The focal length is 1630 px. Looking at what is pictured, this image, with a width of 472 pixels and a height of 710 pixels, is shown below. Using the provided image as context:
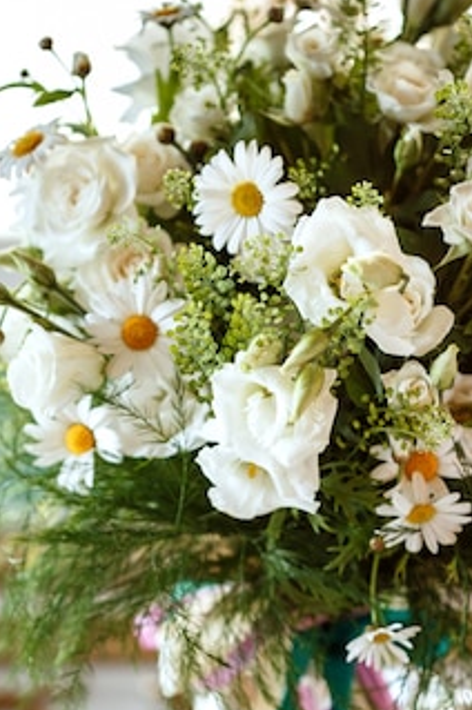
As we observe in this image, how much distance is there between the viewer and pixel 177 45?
0.98 m

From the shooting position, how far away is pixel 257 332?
2.82ft

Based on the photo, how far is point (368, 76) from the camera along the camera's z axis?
96cm

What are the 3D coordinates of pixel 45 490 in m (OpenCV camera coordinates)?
(-0.12, 0.08, 1.00)

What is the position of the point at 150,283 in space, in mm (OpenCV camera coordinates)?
(-47, -39, 897)

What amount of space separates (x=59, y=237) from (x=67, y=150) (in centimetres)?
5

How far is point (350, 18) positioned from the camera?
0.98m

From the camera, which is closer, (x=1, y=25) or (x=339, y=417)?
(x=339, y=417)

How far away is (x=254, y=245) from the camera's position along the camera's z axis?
2.85 ft

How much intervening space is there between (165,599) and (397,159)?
0.96 feet

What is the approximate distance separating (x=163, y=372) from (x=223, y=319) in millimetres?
46

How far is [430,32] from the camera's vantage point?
1.01 meters

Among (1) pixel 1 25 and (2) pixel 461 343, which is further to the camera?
(1) pixel 1 25

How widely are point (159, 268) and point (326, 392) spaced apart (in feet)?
0.44

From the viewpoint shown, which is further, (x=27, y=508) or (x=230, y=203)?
(x=27, y=508)

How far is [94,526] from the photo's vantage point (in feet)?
3.21

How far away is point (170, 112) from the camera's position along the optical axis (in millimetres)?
1003

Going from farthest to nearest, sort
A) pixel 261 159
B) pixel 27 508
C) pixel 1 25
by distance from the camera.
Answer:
1. pixel 1 25
2. pixel 27 508
3. pixel 261 159

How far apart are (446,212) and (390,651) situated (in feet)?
0.80

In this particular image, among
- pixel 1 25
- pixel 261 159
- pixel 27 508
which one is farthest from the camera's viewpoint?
pixel 1 25

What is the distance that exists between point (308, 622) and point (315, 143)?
0.29 metres

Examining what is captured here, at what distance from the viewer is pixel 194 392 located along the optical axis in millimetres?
897

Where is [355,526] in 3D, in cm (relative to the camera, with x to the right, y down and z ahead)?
(7, 9, 89)
